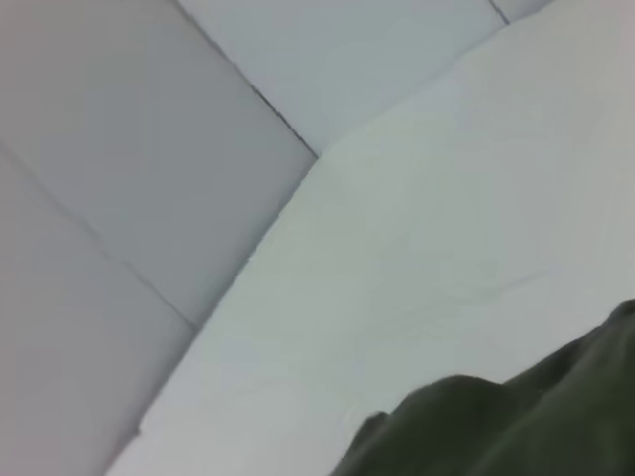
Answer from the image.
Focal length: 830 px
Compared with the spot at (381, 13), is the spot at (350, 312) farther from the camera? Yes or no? no
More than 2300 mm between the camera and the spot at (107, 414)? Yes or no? no
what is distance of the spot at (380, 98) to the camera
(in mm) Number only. 1246
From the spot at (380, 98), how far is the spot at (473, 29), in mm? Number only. 189
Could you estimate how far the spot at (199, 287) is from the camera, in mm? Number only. 1152
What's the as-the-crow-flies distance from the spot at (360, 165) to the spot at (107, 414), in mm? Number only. 462
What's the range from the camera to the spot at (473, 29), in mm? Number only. 1108
